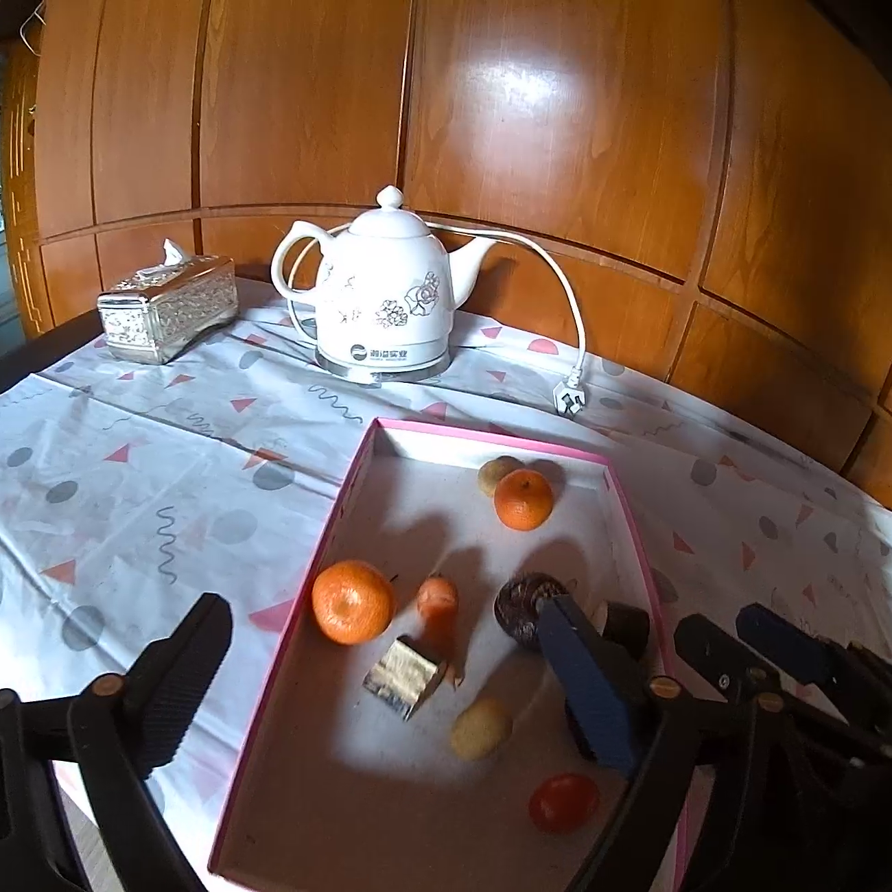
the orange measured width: 39 millimetres
